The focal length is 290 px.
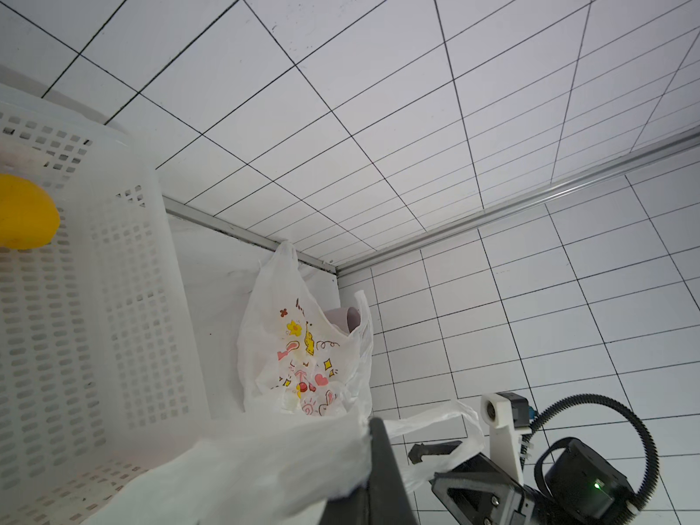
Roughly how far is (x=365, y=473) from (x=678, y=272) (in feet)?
2.763

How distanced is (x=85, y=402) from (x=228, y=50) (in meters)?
0.383

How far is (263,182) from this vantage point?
0.523 m

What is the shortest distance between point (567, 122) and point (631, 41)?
0.439ft

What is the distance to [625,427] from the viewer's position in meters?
0.573

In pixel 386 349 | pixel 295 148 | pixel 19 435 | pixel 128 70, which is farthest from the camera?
pixel 386 349

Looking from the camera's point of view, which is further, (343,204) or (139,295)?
(343,204)

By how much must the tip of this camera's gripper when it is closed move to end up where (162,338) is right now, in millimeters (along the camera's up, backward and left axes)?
(-27, -232, 207)

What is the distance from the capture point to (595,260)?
0.655 m

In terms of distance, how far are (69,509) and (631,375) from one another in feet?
2.890

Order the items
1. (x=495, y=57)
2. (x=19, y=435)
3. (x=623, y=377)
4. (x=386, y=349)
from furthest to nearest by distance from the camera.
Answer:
1. (x=386, y=349)
2. (x=623, y=377)
3. (x=495, y=57)
4. (x=19, y=435)

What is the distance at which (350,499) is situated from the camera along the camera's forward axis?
63 mm

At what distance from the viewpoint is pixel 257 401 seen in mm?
474

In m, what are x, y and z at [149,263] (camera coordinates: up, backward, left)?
(-0.001, -0.336, 0.225)

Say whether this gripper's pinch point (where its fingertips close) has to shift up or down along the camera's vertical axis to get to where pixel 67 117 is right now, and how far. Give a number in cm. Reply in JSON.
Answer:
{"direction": "up", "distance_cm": 18.3}

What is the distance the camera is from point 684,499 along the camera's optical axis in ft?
1.698

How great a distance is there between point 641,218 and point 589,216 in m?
0.090

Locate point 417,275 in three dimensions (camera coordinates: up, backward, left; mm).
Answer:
(-35, -845, -197)

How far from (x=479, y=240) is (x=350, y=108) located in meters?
0.527

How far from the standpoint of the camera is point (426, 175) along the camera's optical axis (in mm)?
593

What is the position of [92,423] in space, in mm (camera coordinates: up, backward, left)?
(-161, -320, 275)

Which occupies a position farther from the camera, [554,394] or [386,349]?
[386,349]

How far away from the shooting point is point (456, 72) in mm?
392

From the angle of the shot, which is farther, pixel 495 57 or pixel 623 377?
pixel 623 377

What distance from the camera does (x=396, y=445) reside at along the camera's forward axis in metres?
0.769

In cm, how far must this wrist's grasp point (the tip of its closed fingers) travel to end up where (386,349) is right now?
77.2

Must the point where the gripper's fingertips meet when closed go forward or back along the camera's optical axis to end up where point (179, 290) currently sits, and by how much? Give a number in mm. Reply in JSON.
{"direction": "forward", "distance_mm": 245}
